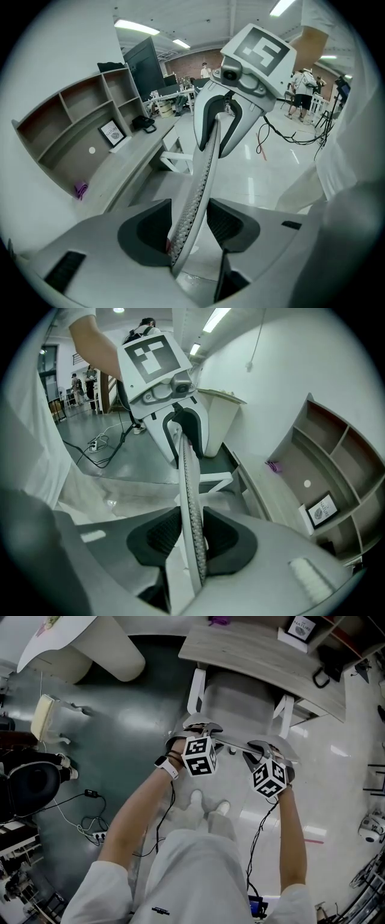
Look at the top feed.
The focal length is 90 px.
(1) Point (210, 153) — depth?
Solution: About 122 mm
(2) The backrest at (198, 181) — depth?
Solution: About 111 mm
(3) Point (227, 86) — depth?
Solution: About 111 mm
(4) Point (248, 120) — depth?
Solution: About 112 mm
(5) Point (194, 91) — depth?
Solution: About 2170 mm
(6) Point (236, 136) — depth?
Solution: About 121 mm
